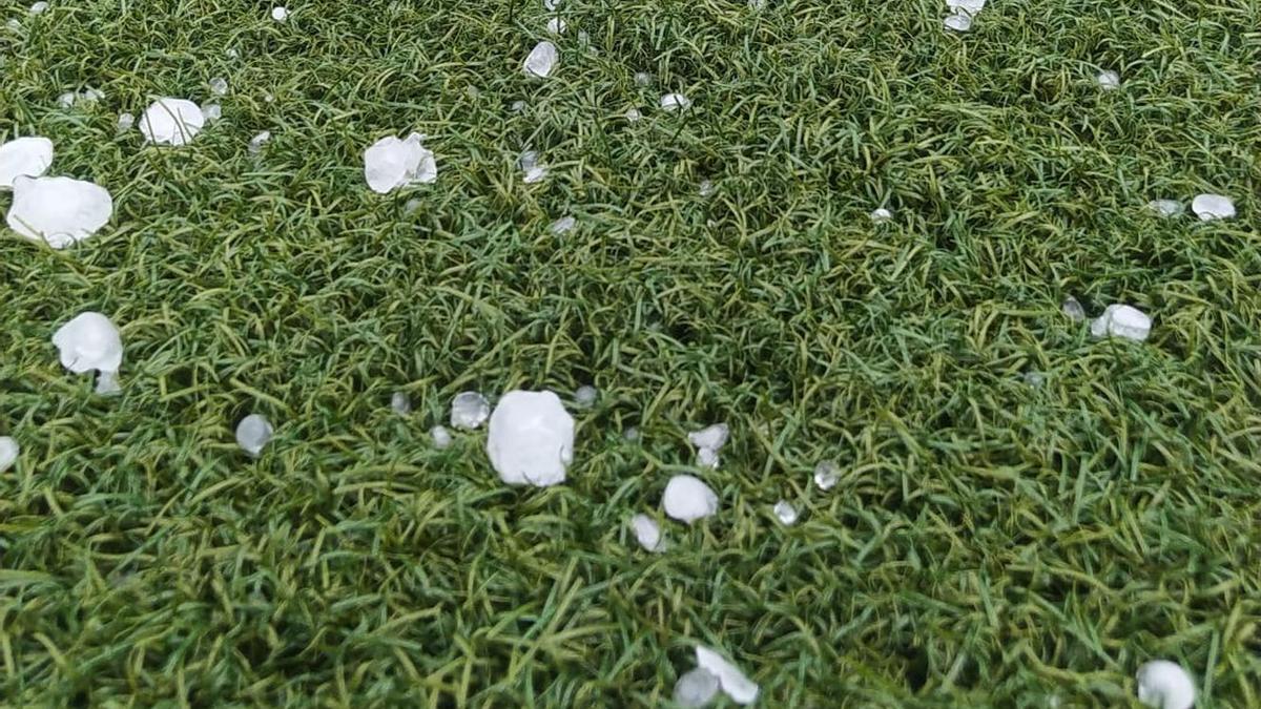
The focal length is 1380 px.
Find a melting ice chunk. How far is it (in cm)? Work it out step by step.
Pixel: (531, 438)
Edges: (525, 391), (536, 486)
Size in pixels = √((536 - 525)² + (486 - 391)²) = 96 px
Real size ≈ 3.8 cm
Depth = focal length · real size / size in pixels = 1380 · 3.8 / 96 = 54.6 cm
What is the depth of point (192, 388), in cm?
56.5
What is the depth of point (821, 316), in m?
0.597
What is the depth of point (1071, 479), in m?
0.545
